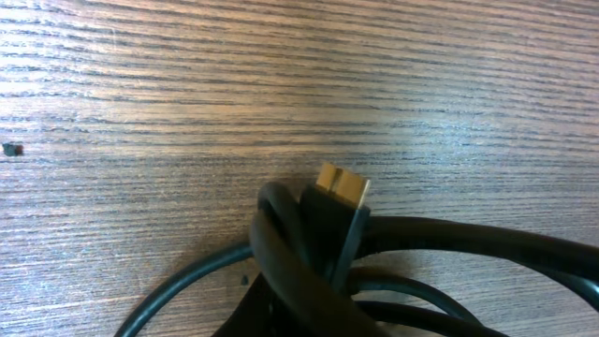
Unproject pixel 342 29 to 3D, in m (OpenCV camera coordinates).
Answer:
(0.013, -0.042, 0.091)

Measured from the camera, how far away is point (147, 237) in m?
0.092

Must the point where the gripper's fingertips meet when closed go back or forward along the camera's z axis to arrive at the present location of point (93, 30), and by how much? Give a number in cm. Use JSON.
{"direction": "back", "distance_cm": 1.9}

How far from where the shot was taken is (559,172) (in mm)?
126

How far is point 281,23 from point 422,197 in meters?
0.077

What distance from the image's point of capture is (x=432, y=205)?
11.4 centimetres

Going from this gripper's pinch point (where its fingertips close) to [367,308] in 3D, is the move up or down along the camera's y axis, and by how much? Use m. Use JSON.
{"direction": "down", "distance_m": 0.019}

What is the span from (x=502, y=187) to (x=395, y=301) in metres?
0.063

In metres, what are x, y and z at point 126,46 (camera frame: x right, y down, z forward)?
(-0.045, -0.032, 0.079)

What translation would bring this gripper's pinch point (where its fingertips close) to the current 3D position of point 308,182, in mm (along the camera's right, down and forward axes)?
(4, -30, 5)

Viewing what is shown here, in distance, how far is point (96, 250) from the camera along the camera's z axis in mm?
89

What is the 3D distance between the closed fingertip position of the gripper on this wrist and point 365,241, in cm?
2.5

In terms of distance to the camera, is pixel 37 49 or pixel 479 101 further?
pixel 479 101

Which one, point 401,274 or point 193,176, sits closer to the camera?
point 193,176

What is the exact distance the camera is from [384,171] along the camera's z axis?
0.106 metres

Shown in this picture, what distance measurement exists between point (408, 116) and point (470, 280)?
0.260ft

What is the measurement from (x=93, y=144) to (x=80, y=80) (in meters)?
0.017

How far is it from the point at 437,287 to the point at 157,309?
0.351ft

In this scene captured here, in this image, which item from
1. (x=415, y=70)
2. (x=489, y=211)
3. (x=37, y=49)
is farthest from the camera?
(x=489, y=211)

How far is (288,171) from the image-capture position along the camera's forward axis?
9.8 cm

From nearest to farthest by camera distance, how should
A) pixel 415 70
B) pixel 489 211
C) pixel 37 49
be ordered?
pixel 37 49 → pixel 415 70 → pixel 489 211

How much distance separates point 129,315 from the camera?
0.317ft

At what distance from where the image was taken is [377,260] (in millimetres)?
115

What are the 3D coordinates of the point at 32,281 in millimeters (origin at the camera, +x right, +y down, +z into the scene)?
(-78, 32, 87)

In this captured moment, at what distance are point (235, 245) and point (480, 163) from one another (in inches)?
3.75

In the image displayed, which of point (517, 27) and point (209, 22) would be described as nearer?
point (209, 22)

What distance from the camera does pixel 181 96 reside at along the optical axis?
0.085 metres
